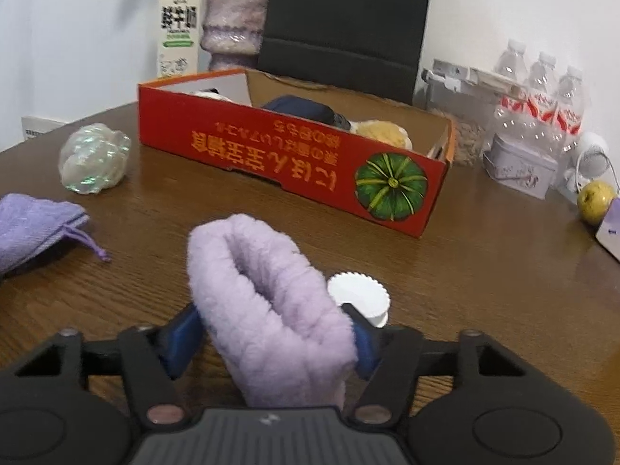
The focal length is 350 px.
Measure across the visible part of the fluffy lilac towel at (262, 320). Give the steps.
Actual span ≈ 4.4 cm
Opposite edges: (215, 346), (326, 286)
Apparent span = sqrt((326 - 215)^2 + (346 - 286)^2) = 126 px
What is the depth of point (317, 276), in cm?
13.0
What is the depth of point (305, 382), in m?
0.104
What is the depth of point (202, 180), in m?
0.324
